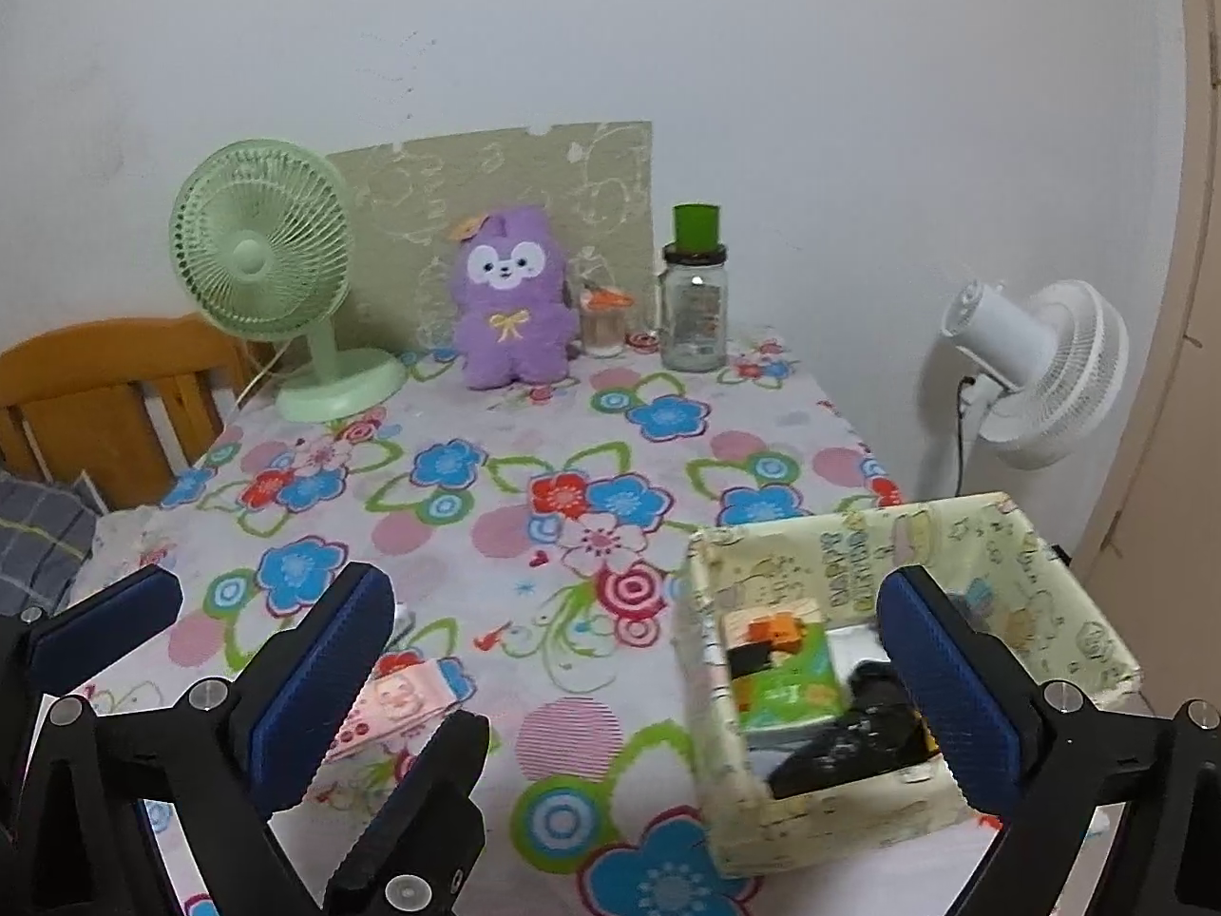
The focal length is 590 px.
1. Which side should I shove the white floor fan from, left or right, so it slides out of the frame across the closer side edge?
left
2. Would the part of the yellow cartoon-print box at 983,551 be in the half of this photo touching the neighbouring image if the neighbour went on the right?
yes
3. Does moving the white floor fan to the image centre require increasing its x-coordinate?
no
